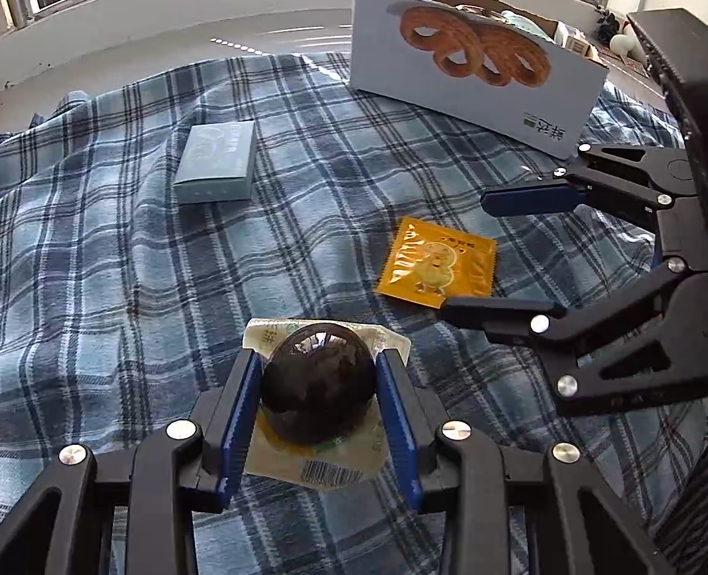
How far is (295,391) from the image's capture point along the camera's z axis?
111 millimetres

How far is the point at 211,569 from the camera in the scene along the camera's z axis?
0.352 ft

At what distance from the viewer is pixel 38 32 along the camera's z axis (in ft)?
0.994

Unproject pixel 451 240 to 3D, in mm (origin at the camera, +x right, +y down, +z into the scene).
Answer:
(56, -26, 210)

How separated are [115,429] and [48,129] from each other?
26.5 centimetres

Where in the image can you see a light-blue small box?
(217, 160)

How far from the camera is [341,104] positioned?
0.943 ft

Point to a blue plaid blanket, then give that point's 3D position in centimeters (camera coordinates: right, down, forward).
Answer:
[73,307], at (-14.6, 1.3, 15.7)

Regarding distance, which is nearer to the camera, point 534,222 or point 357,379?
point 357,379

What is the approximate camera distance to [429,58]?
0.251 m

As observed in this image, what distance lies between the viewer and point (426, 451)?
0.077 meters

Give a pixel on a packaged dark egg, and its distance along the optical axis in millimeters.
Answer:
(318, 391), 112 millimeters

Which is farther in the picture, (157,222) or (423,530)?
(157,222)

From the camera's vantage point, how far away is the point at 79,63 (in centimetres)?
35.5

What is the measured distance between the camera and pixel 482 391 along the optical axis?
0.166 metres

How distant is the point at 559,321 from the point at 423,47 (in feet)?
0.763

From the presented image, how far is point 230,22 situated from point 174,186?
15.25 inches

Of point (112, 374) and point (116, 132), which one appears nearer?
point (112, 374)

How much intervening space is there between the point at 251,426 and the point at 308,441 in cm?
2.4

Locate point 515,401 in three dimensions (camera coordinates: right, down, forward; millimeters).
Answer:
(78, 55, 162)
